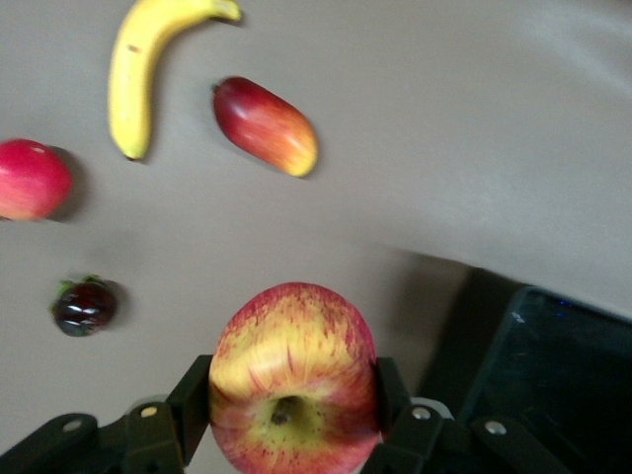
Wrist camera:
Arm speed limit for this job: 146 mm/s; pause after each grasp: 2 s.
Q: How far away from the viewer does the spot at column 93, row 343 sit (mm)?
A: Its depth is about 452 mm.
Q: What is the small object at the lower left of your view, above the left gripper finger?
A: It is a small, shiny, dark round fruit with a green top.
Q: depth of the apple @ column 293, row 381
In mm, please.
A: Looks like 126 mm.
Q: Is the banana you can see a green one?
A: No, the banana is yellow.
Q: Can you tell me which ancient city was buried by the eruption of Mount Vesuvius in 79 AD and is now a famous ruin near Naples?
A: That city was Pompeii.
Q: Report the point-to-point distance between the spot at column 93, row 343 and the spot at column 505, row 437. In mm, please.
A: Roughly 479 mm in a straight line.
Q: Range to the spot at column 447, row 433 (mm)?
A: It's roughly 108 mm from the lens.
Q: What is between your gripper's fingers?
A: A red and yellow apple.
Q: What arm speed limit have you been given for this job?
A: The arm speed limit is 146 mm/s.
